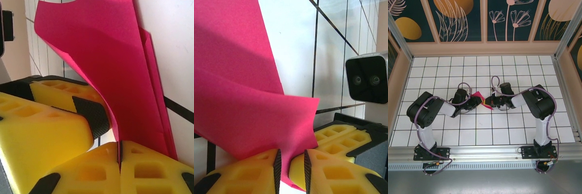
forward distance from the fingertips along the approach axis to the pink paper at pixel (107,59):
3 cm
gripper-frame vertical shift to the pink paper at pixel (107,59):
up 4 cm
